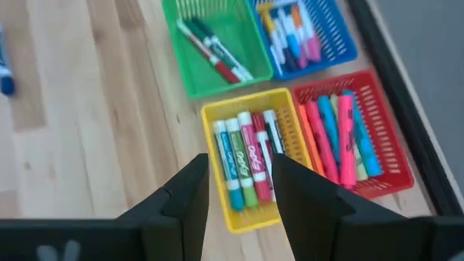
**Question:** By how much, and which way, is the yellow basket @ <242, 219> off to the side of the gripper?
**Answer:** With respect to the gripper tips, the lateral displacement of the yellow basket @ <242, 219> is 2.1 cm to the right.

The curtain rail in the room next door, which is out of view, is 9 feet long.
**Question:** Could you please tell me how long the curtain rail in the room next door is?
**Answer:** 9 feet

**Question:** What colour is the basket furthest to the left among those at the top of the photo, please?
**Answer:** Green

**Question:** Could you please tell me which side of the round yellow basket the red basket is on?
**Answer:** The yellow basket is actually rectangular rather than round, and the red basket is to its right.

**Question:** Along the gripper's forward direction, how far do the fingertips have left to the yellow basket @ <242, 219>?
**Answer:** In the pointing direction, the distance still to close between the jaws and the yellow basket @ <242, 219> is 15.2 cm.

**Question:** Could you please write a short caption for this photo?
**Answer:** Small colourful baskets of pens and markers sit on a wooden surface beneath a dark gripper.

